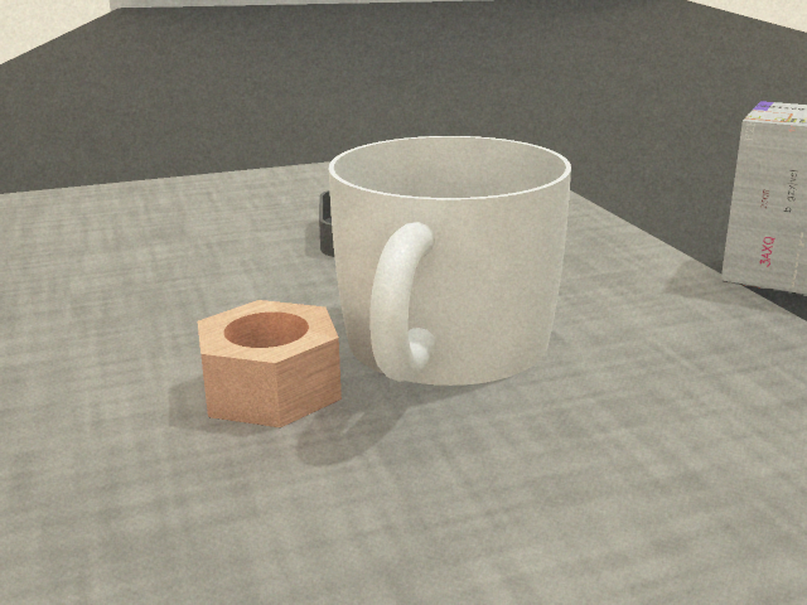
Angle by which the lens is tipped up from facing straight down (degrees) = 66
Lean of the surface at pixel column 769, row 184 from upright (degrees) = 0
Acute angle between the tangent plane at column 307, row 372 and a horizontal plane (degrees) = 90
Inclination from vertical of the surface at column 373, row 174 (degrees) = 1
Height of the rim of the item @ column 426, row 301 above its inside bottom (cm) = 6
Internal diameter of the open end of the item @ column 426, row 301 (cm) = 7
